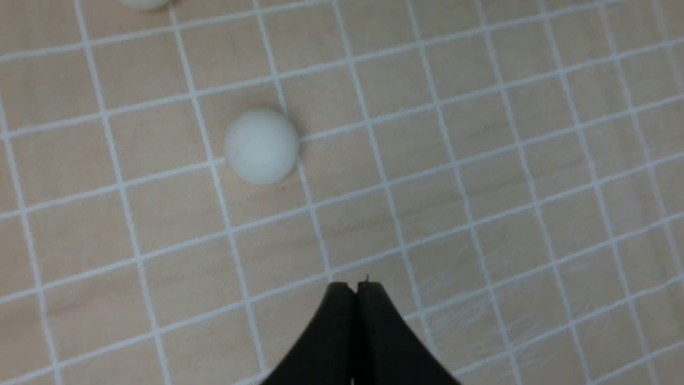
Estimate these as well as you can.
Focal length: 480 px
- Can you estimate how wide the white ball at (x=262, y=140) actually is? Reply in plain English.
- Something like 38 millimeters.
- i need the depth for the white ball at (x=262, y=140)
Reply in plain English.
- Approximately 246 millimeters.
